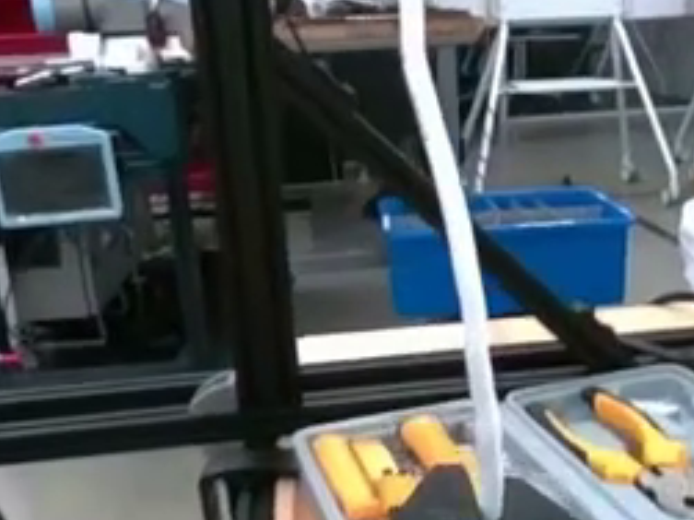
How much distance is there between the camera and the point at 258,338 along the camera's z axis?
53.2 cm

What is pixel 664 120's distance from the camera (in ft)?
15.989

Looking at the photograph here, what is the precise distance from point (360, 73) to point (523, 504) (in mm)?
3091

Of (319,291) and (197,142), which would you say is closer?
(197,142)

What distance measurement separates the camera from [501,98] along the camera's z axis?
188.00 inches

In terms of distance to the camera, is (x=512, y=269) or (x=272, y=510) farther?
(x=512, y=269)

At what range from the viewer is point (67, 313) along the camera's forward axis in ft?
7.988

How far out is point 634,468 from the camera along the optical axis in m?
0.429

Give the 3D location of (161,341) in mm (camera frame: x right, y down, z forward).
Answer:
(-510, 230, 2498)

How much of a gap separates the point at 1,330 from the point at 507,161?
3000 millimetres

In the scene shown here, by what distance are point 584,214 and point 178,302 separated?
122.1 centimetres

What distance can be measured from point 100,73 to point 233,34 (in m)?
1.800

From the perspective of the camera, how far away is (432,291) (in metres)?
1.982

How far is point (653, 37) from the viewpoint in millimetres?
4779

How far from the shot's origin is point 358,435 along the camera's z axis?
1.637 feet

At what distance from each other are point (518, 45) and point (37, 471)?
357.1 cm

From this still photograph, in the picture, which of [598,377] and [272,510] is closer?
[272,510]

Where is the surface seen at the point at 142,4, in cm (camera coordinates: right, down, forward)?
(-48.2, -60.0, 222.4)

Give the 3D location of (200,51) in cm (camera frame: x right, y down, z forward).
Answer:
(-7.7, -11.0, 49.7)

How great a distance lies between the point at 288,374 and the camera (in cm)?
54.2

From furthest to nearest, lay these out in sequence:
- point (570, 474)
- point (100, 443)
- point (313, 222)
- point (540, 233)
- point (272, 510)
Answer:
1. point (313, 222)
2. point (540, 233)
3. point (100, 443)
4. point (272, 510)
5. point (570, 474)

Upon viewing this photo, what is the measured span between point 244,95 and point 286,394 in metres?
0.177

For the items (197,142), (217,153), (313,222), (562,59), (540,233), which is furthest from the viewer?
(562,59)
